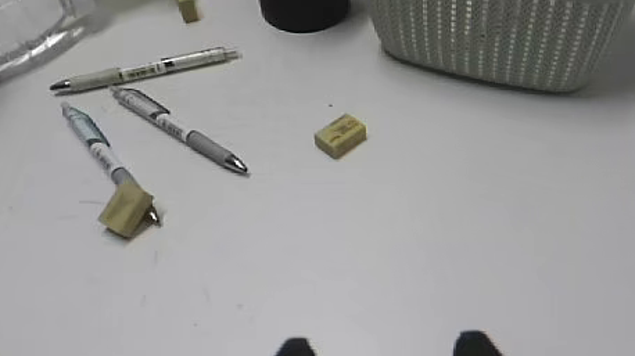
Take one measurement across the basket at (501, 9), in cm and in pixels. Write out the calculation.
Real size ≈ 18.4 cm
Edges: (370, 17), (628, 17)
Apparent size = 628 − 370 = 258 px
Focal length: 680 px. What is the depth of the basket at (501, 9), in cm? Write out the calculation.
Distance from the camera = focal length × real size / apparent size = 680 × 18.4 / 258 = 48.5 cm
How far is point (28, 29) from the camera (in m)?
0.534
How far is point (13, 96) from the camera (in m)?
0.525
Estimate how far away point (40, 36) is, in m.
0.545
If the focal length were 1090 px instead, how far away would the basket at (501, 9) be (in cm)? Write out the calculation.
Distance from the camera = focal length × real size / apparent size = 1090 × 18.4 / 258 = 77.7 cm
